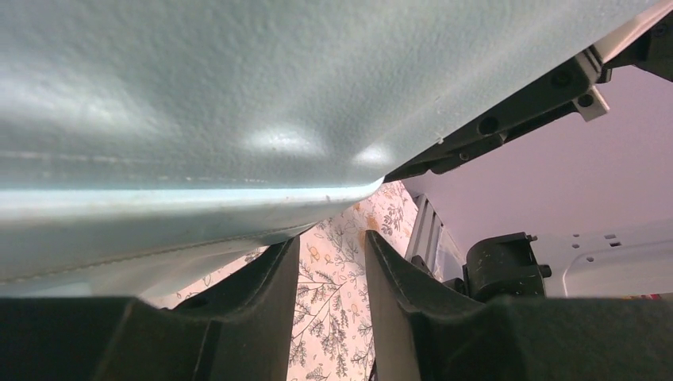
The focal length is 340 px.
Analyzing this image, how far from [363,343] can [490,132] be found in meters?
0.235

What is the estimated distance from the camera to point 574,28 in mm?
69

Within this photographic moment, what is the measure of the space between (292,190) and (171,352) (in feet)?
0.140

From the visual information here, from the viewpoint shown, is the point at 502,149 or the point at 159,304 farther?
the point at 502,149

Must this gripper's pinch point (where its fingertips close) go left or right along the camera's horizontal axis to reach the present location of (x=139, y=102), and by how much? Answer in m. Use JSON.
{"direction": "left", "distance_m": 0.020}

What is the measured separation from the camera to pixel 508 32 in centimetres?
6.2

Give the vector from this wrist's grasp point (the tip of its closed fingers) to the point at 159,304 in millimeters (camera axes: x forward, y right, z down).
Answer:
(40, -98, 43)

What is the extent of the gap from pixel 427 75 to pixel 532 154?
0.625 metres

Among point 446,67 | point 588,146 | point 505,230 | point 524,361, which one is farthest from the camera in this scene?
point 505,230

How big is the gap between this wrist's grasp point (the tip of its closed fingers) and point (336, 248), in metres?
0.204

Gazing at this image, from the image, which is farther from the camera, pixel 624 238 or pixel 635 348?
pixel 624 238

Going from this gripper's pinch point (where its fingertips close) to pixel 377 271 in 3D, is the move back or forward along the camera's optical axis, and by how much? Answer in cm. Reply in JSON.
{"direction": "back", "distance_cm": 5.0}

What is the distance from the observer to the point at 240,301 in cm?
7.4

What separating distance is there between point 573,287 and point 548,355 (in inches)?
13.78

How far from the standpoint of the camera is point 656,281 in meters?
0.291

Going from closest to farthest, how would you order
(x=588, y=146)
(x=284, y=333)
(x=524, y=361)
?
(x=524, y=361)
(x=284, y=333)
(x=588, y=146)

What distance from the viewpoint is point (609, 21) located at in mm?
69

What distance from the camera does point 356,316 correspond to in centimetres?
32.6

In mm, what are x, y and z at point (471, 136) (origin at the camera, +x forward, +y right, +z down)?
(159, 62, -27)

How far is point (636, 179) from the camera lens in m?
0.551

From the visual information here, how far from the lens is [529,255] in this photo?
33.6 centimetres

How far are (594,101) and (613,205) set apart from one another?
0.555m

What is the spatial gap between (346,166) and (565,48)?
0.180ft

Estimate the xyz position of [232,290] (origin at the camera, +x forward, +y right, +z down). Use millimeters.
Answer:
(82, -25, 23)

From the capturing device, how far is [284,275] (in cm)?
9.7

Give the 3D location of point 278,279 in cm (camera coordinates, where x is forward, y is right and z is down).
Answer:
(9.1, -1.6, 2.3)

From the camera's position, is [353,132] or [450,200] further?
[450,200]
